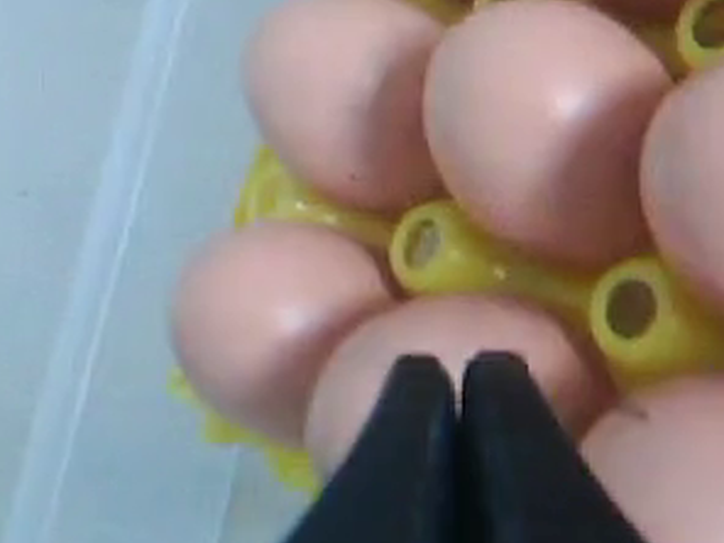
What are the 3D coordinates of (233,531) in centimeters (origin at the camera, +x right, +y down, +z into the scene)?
(-3.1, 6.3, 31.0)

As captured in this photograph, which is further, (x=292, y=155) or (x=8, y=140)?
(x=8, y=140)

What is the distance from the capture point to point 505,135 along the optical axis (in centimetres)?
19.1

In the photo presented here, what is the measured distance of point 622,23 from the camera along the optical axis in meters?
0.211

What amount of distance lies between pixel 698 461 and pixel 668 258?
1.17 inches

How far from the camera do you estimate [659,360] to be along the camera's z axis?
0.613 feet

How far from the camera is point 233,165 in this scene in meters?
0.341

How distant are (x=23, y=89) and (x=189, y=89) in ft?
0.448

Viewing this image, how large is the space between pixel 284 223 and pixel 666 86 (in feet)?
0.264

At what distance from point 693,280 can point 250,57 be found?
105 mm

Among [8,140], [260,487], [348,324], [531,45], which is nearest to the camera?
[531,45]

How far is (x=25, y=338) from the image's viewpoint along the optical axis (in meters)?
0.390

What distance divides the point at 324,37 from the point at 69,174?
19.5 cm

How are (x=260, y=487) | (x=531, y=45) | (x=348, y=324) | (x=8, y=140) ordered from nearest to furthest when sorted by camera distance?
(x=531, y=45), (x=348, y=324), (x=260, y=487), (x=8, y=140)

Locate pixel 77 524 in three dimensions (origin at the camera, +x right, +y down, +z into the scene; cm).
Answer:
(-6.9, 6.1, 31.6)

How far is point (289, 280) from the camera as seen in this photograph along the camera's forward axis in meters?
0.229

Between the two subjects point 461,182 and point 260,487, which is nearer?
point 461,182

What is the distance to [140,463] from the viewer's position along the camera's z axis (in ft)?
1.090

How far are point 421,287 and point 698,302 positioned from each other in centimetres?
5.8

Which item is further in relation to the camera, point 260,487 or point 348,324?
point 260,487

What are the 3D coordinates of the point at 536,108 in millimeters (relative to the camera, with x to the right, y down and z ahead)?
(28, -26, 188)

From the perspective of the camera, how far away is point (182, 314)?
0.783 feet

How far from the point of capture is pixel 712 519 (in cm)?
15.5
